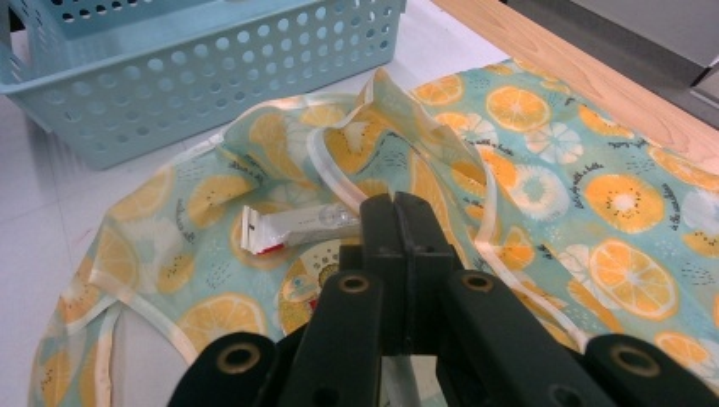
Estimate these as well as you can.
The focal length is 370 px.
Quick check: how far is the orange-slice patterned bag at column 594, row 195 from the basket at column 211, row 58?
(a) 280 millimetres
(b) 149 millimetres

(a) 280 millimetres

Does the orange-slice patterned bag at column 594, row 195 sit beyond the 600 millimetres mark from the camera?
(a) No
(b) Yes

(a) No

If I'm looking through this camera, how far away is the basket at column 211, row 58?
(a) 1779 millimetres
(b) 249 millimetres
(c) 923 millimetres
(d) 479 millimetres

(b) 249 millimetres

Which one is more distant from the lens: pixel column 270, row 214 or pixel column 555, row 314?
(a) pixel column 270, row 214
(b) pixel column 555, row 314

(a) pixel column 270, row 214

i need the depth for pixel column 475, row 53
(a) 730 millimetres
(b) 354 millimetres
(c) 172 millimetres

(b) 354 millimetres

Could you estimate how far the white tube at column 297, row 226 is from the camera?
(a) 483 millimetres
(b) 331 millimetres
(c) 226 millimetres

(c) 226 millimetres

Report the depth value at pixel column 497, row 175.
(a) 474 millimetres
(b) 269 millimetres
(c) 836 millimetres

(b) 269 millimetres

Would you say pixel column 258, row 319 sits under 500 millimetres away from the camera?
(a) Yes
(b) No

(a) Yes

